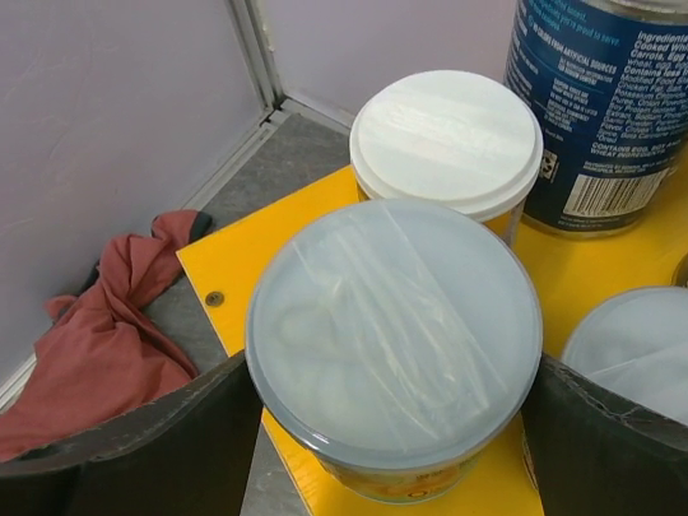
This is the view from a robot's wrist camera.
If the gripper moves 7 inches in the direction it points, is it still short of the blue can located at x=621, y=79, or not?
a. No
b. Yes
a.
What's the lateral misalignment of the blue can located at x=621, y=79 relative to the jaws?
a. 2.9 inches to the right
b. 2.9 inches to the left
a.
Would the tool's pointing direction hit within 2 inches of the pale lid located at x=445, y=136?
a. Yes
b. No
a.
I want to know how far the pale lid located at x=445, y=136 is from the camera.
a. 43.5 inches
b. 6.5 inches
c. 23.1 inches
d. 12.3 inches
b.
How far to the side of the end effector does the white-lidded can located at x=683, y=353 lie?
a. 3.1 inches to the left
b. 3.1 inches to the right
b.
